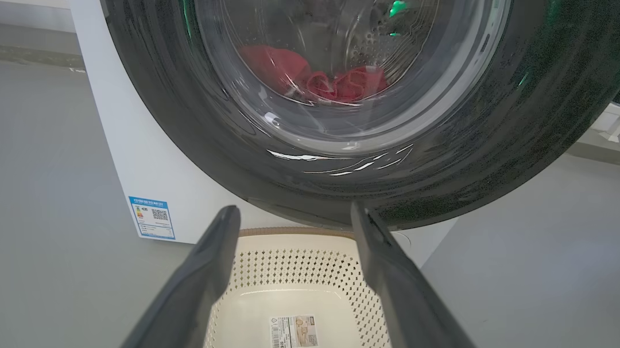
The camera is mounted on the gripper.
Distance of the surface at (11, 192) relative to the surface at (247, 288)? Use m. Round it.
0.53
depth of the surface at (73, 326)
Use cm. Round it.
40
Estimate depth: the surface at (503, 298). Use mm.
568
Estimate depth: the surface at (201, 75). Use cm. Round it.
31
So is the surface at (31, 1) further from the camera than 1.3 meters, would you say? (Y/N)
N
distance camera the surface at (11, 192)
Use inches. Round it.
21
